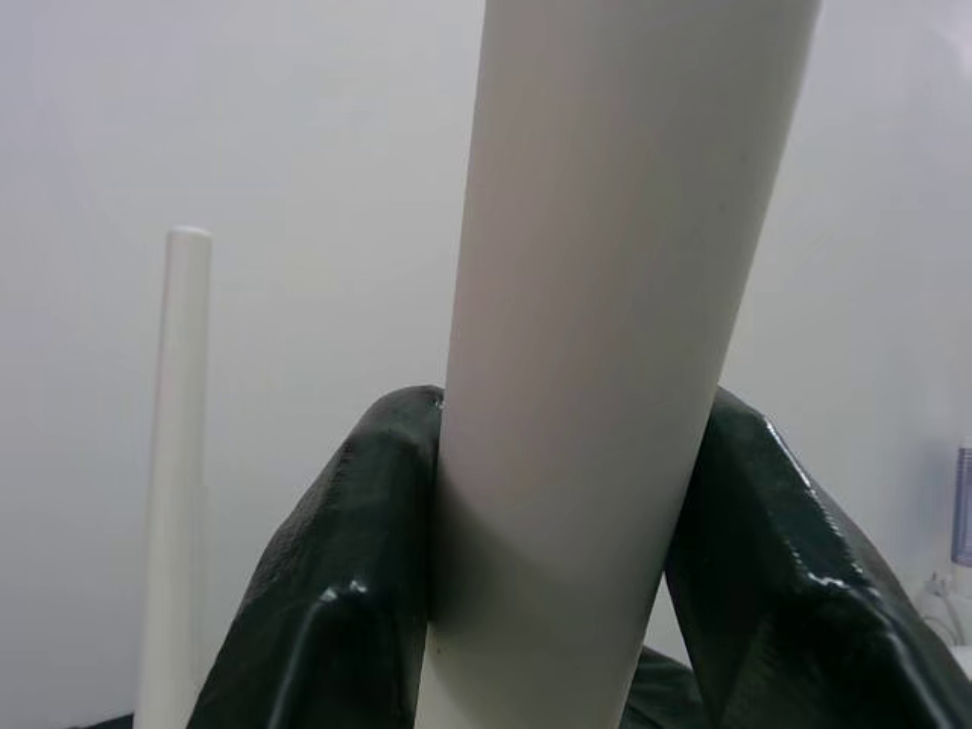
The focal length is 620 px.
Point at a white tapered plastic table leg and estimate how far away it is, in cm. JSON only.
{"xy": [632, 122], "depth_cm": 5.7}
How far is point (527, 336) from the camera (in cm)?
6.3
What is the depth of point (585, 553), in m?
0.069
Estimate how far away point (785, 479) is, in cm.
6.5
